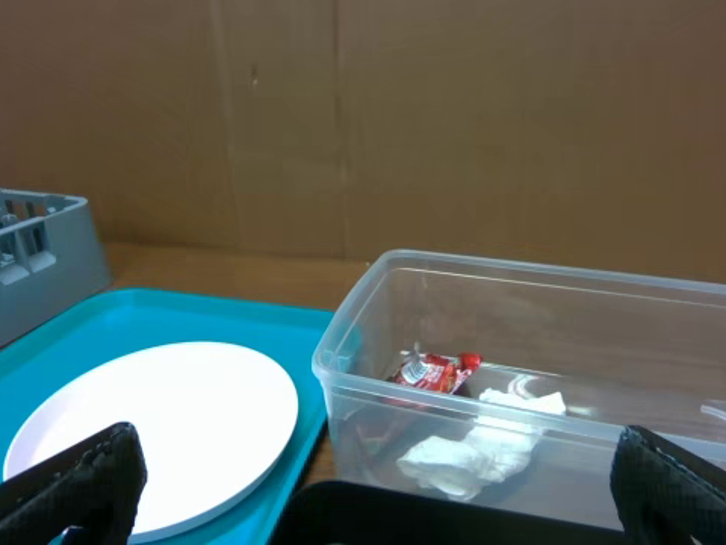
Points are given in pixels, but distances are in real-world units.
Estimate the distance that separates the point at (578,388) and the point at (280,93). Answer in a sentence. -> The point at (578,388) and the point at (280,93) are 44.6 centimetres apart.
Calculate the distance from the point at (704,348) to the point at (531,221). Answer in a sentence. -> A straight line from the point at (704,348) to the point at (531,221) would be 25.0 centimetres long.
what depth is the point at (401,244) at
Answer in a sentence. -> The camera sees the point at (401,244) at a depth of 62.6 centimetres.
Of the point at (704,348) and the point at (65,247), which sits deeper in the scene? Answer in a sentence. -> As for the point at (704,348) and the point at (65,247), the farther away is the point at (65,247).
